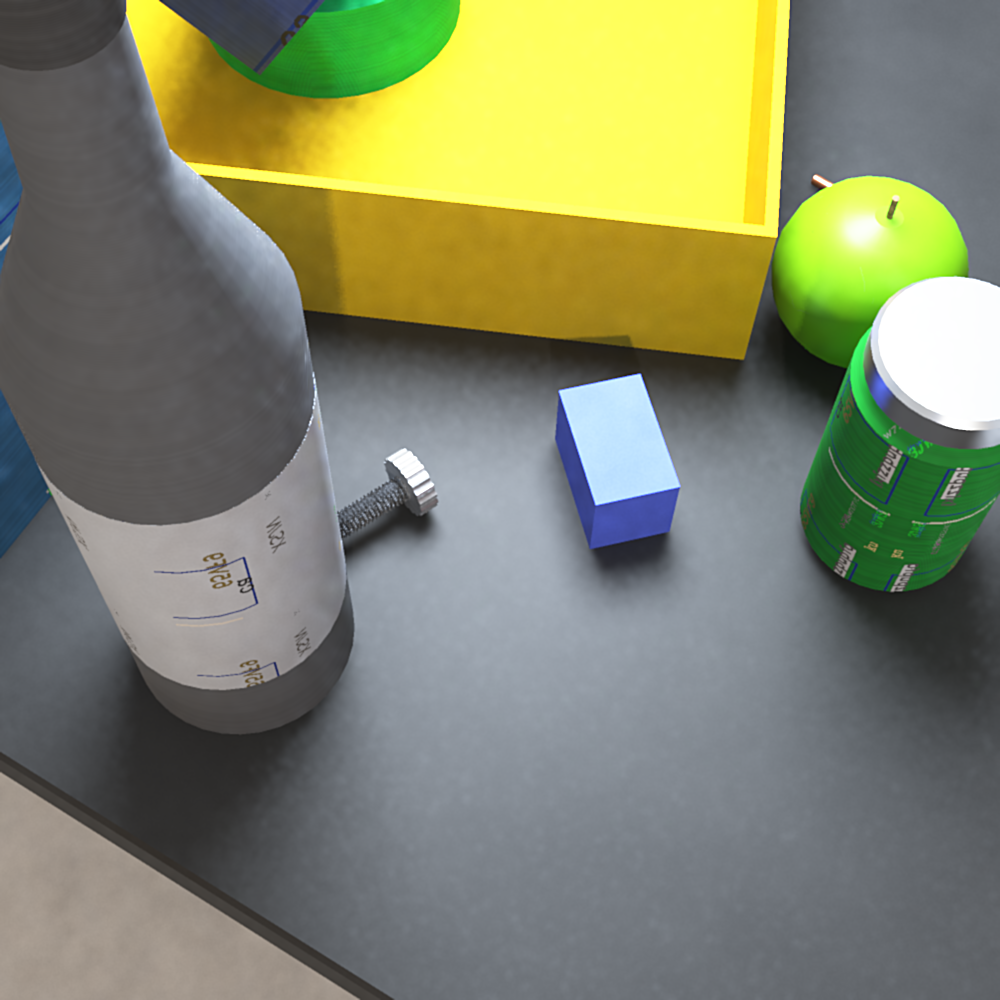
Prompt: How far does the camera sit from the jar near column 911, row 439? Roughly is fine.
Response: Approximately 467 millimeters

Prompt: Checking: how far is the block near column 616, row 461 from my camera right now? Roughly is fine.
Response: Approximately 535 millimeters

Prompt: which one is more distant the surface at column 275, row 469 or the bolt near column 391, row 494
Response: The bolt near column 391, row 494

